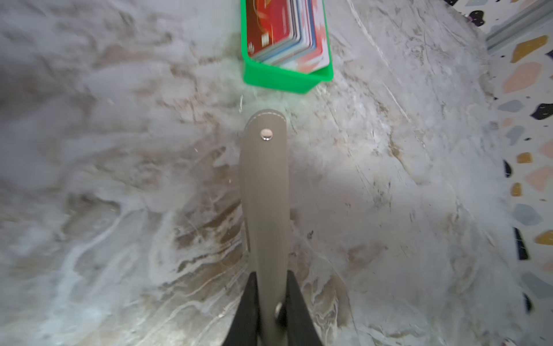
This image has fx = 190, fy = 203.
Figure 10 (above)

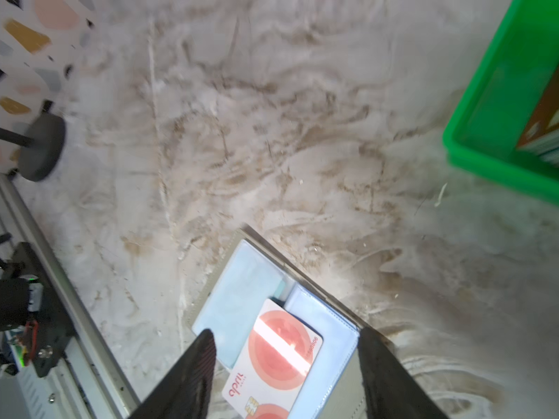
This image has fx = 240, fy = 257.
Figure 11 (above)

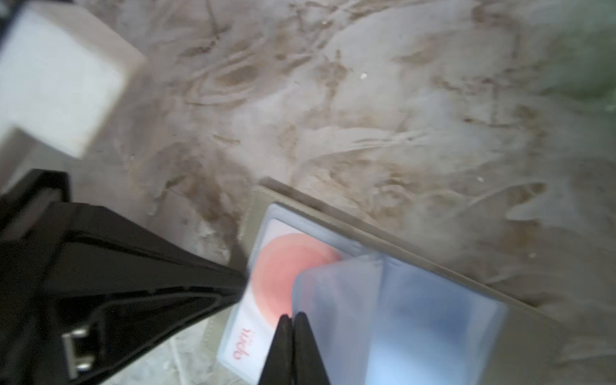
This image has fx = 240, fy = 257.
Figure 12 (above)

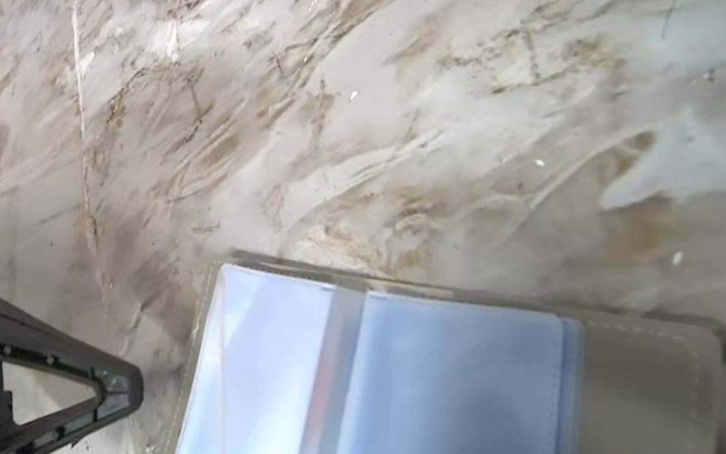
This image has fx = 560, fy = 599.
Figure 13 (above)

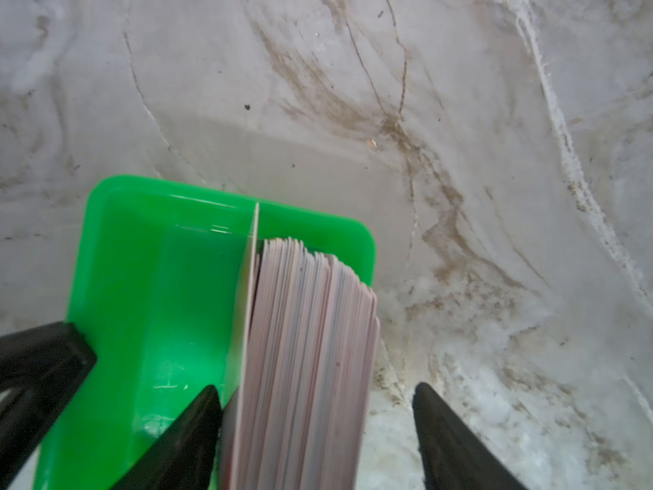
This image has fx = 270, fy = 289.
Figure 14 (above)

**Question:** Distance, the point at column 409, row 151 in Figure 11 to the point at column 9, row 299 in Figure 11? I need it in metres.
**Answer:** 0.481 meters

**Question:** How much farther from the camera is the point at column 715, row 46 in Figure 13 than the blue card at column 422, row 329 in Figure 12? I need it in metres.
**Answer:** 0.042 meters

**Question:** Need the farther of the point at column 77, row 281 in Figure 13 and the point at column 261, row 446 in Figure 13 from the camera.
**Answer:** The point at column 77, row 281 in Figure 13

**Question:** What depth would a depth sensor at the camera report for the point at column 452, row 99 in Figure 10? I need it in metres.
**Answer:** 0.344 meters

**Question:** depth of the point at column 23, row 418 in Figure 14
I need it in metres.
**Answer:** 0.070 meters

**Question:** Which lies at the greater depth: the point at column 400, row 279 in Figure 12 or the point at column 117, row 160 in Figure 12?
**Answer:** The point at column 117, row 160 in Figure 12

